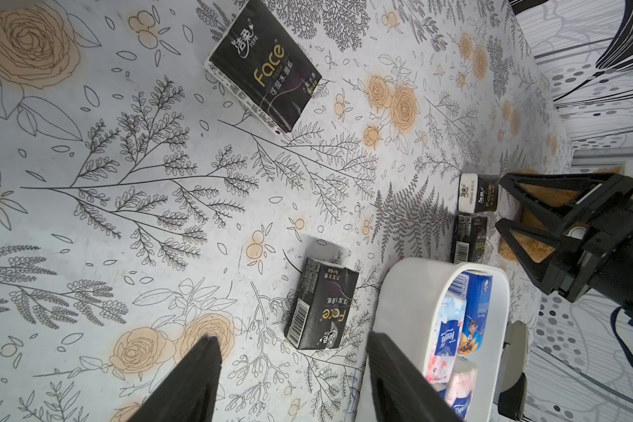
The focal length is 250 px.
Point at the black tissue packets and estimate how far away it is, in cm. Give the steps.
Pixel: (264, 62)
Edges: (238, 97), (293, 40)
Span in the image = √((293 − 238)² + (97 − 40)²) = 79 px
Actual span ≈ 4.9 cm
Distance = focal length × actual span ÷ span in the image = 250 × 4.9 ÷ 79 = 15.5 cm
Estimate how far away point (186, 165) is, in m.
0.157
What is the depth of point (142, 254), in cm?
14.9
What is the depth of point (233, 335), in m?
0.184
